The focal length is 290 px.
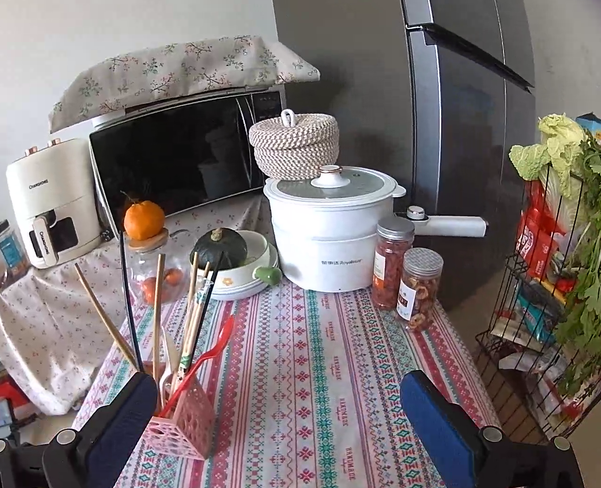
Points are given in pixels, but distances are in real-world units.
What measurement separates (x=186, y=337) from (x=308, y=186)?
335 millimetres

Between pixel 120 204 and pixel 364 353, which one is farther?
pixel 120 204

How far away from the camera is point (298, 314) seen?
0.469 meters

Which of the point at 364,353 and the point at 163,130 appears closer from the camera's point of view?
the point at 364,353

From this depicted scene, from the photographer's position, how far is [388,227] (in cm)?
40.8

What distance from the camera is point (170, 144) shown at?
55.6 cm

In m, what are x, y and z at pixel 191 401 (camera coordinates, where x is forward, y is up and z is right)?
(0.250, -0.159, -0.111)

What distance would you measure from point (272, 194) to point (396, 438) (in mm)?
395

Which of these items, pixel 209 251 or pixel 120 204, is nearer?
pixel 209 251

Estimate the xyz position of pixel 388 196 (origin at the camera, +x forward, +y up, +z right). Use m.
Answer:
(0.430, 0.075, 0.134)

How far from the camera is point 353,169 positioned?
584 millimetres

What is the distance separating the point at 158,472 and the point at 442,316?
0.475m

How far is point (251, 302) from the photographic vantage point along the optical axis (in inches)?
19.90

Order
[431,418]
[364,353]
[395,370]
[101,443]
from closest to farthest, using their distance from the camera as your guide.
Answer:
[101,443] < [431,418] < [395,370] < [364,353]

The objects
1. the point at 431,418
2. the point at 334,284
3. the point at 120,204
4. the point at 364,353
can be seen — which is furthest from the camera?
the point at 120,204

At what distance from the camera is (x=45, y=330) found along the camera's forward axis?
51.1 cm

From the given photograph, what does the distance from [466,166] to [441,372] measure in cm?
50.3

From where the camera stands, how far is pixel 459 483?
52mm

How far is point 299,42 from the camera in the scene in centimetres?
75.5

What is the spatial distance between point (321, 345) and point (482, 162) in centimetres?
65.1

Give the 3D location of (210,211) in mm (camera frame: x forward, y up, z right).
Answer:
(699, 85, -221)

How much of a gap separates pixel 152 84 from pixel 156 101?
0.043 m

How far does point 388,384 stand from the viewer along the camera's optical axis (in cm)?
33.5
